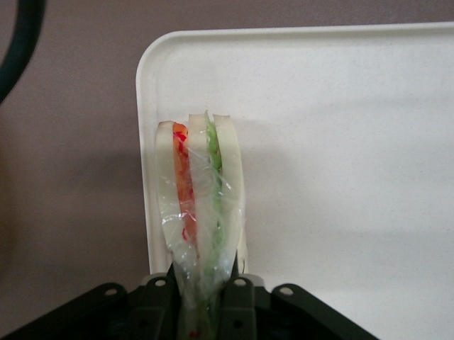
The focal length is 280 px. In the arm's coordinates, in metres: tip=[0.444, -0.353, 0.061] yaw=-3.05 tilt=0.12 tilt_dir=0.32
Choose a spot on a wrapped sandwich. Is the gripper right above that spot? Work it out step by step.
Wrapped sandwich: at (200, 212)
Going straight down, the gripper lands at: (208, 261)
Gap right in the picture ≈ 0.000 m
Gap up in the picture ≈ 0.038 m
Picture right, in the arm's axes = (cos(yaw), sin(yaw)) = (cos(-3.05), sin(-3.05)) = (-0.996, -0.091)
Picture up, in the arm's axes = (-sin(yaw), cos(yaw)) = (0.091, -0.996)
Move = gap right · picture right + gap up · picture up = 0.000 · (-0.996, -0.091) + 0.038 · (0.091, -0.996) = (0.003, -0.038) m
Goal = tip + move = (0.444, -0.353) + (0.003, -0.038) = (0.447, -0.391) m
Length of the move = √(0.003² + (-0.038)²) = 0.038 m
Lined up (within 0.02 m)? 0.038 ≥ 0.02, so no
